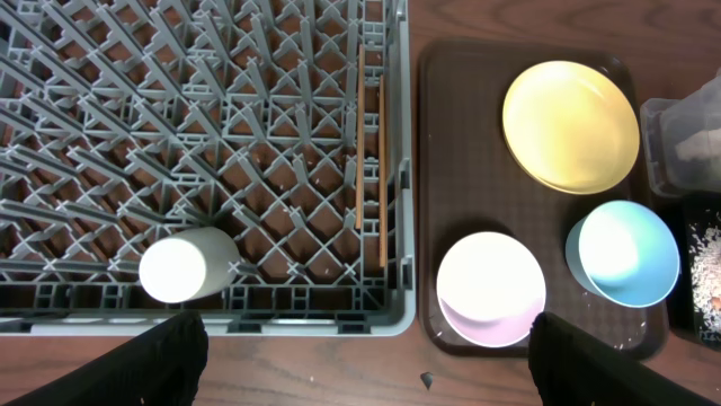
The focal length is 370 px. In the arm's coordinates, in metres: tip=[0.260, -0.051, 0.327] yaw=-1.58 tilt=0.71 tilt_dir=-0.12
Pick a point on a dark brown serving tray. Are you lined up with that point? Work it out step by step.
Dark brown serving tray: pixel (479, 195)
Where the gripper would land if lowered straight down: (334, 304)
Gap right in the image ≈ 0.178 m
Gap up in the image ≈ 0.132 m
Image right, in the arm's axes = (cos(yaw), sin(yaw)) = (cos(-1.58), sin(-1.58)) = (-0.009, -1.000)
Image up, in the arm's axes = (-sin(yaw), cos(yaw)) = (1.000, -0.009)
Move = gap right × image right + gap up × image up = 0.178 × (-0.009, -1.000) + 0.132 × (1.000, -0.009) = (0.130, -0.179) m
New position = tip + move = (0.260, -0.051) + (0.130, -0.179) = (0.390, -0.230) m
Length of the move = √(0.130² + (-0.179)²) = 0.221 m
Lined up (within 0.02 m)? 0.221 ≥ 0.02, so no
